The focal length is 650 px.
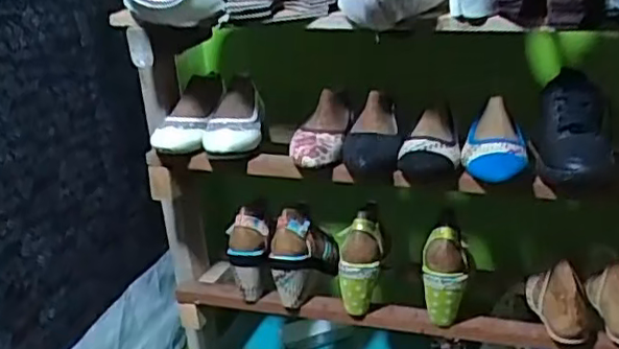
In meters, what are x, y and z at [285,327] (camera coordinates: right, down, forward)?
(-0.049, 0.313, 1.320)

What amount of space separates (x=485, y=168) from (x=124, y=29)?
53.9 centimetres

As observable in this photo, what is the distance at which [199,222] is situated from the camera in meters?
1.111

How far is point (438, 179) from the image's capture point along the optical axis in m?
0.892

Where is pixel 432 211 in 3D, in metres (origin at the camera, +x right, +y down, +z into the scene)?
(0.191, 0.058, 1.009)

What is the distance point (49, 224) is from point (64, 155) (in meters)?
0.100

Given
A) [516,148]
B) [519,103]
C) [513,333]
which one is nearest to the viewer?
[516,148]

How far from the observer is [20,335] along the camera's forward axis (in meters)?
0.852

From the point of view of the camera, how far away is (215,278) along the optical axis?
119.6cm

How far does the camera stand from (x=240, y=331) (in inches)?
50.44

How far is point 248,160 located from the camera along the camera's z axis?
0.946m

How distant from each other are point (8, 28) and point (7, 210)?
23.0 cm

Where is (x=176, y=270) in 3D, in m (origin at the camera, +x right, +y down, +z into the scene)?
(-0.246, 0.178, 1.199)

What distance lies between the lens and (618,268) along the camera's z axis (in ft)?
3.145

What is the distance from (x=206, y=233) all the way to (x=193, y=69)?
0.326 m

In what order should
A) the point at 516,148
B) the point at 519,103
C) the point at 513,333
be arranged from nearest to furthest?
the point at 516,148
the point at 513,333
the point at 519,103

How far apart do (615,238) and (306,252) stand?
1.962 ft

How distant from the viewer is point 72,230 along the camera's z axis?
96.4 cm

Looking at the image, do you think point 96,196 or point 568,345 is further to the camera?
point 96,196

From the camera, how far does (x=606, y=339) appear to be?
93.1 centimetres

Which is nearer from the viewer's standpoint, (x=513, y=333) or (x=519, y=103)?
(x=513, y=333)

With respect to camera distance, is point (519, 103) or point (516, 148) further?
point (519, 103)

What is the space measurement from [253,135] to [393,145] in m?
0.211
